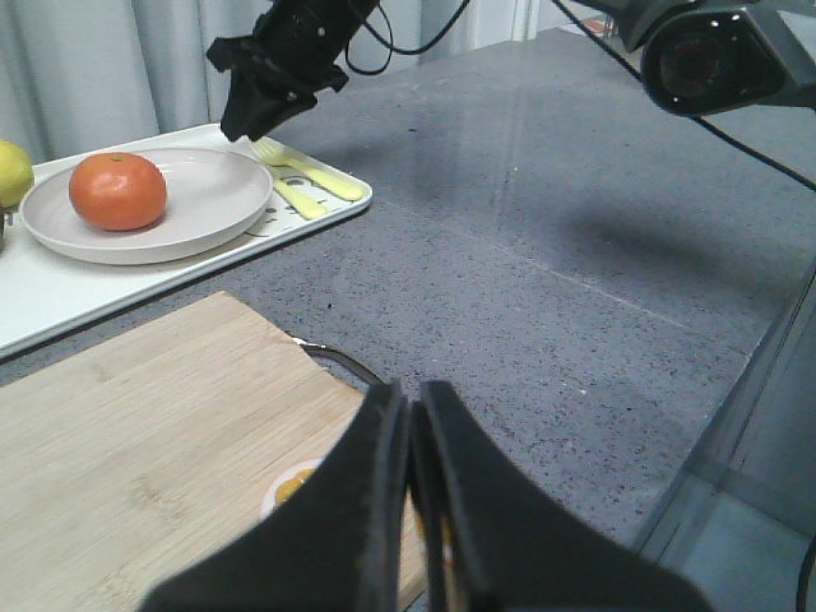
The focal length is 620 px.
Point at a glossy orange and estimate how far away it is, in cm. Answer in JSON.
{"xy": [117, 190], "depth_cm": 48.5}
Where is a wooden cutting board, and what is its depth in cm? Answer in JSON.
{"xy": [145, 446], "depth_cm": 31.8}
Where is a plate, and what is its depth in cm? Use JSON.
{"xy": [219, 190], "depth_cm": 59.7}
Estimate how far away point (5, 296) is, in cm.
44.3
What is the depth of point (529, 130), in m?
0.78
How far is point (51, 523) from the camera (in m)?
0.28
